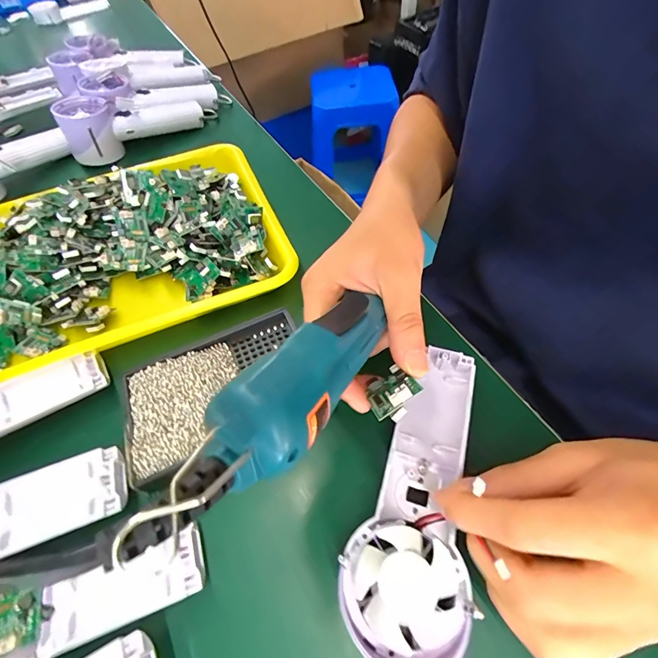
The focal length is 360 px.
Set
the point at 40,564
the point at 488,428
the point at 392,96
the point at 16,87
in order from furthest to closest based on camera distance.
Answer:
the point at 392,96, the point at 16,87, the point at 488,428, the point at 40,564

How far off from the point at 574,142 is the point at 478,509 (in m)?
0.238

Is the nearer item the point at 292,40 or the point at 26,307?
the point at 26,307

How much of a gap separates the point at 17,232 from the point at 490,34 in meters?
0.421

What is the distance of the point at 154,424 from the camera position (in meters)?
0.244

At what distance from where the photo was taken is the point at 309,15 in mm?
1109

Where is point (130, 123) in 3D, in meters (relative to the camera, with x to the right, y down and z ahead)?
(-0.257, -0.266, 0.462)

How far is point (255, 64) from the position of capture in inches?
41.78

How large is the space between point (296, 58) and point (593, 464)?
139.8 cm

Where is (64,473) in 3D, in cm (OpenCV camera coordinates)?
(-16.8, 9.1, 22.6)

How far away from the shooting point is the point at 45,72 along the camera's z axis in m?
0.565

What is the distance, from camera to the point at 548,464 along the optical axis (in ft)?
0.590

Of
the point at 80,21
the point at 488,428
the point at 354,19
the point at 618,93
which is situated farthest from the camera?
the point at 354,19

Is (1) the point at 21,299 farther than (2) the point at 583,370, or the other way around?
(1) the point at 21,299

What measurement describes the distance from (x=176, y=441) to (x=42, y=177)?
44.9cm

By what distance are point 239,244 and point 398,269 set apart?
0.173 meters

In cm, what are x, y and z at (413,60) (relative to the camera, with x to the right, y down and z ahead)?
(26.2, -83.7, 111.2)

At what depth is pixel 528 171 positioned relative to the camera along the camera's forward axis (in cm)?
26.2

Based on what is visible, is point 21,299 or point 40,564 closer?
point 40,564

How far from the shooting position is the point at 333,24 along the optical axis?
1.172 m

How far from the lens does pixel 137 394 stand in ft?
0.843

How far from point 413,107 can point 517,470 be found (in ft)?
1.105

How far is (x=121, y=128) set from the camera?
455mm
